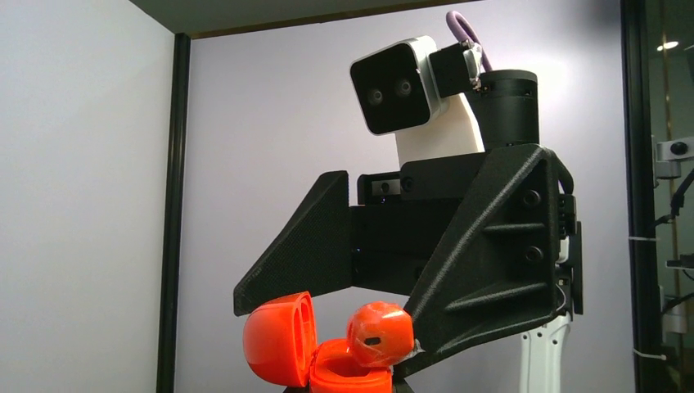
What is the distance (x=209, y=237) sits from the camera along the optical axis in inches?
35.00

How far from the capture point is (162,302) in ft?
2.877

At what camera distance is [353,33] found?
0.831 m

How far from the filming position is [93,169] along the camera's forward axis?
701 mm

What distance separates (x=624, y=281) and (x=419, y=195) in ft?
2.274

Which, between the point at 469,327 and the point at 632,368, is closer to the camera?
the point at 469,327

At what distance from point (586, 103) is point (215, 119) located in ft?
2.742

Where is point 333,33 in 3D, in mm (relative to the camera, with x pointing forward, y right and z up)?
(844, -39, 395)

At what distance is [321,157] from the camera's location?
82.9cm

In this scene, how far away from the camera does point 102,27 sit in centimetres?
71.6

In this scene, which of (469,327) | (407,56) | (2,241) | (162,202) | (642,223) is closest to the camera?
(469,327)

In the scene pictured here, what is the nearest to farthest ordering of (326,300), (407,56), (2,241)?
(407,56) → (2,241) → (326,300)

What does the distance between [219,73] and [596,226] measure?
3.022 feet

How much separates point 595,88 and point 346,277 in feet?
2.431

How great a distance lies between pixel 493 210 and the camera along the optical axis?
0.393ft

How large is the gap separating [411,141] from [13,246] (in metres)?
0.698

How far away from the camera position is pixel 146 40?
829 mm

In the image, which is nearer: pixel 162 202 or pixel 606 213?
pixel 606 213

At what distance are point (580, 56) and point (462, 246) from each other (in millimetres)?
789

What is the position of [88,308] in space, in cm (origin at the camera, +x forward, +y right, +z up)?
(69.4, -51.5, -21.4)

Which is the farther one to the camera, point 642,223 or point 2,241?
point 642,223

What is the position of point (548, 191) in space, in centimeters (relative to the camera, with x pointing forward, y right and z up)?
(12.9, 7.2, 0.3)

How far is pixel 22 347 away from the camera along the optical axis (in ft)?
1.921
